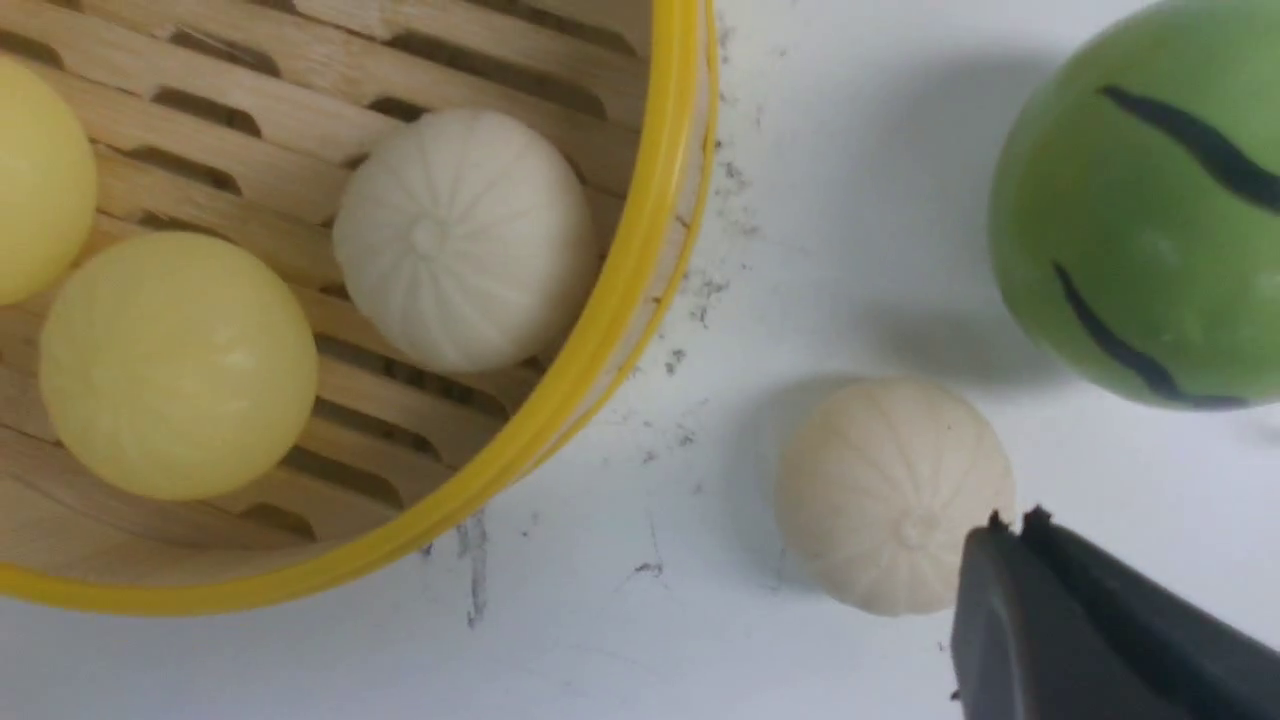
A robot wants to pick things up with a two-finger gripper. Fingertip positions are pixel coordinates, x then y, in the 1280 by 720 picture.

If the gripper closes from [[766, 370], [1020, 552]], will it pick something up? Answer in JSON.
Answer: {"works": true}

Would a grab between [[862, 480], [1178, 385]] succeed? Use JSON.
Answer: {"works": false, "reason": "finger_hits_object"}

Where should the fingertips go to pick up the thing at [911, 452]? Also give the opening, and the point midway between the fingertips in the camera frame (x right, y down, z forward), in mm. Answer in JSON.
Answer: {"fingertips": [[745, 557], [1023, 392]], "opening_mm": 74, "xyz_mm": [51, 23, 210]}

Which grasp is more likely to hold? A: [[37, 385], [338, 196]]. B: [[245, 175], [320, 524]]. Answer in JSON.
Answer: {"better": "A", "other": "blocked"}

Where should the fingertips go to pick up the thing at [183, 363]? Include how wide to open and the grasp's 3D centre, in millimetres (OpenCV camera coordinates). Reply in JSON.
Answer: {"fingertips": [[36, 341], [408, 309]], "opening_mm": 87, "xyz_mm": [-97, -11, 200]}

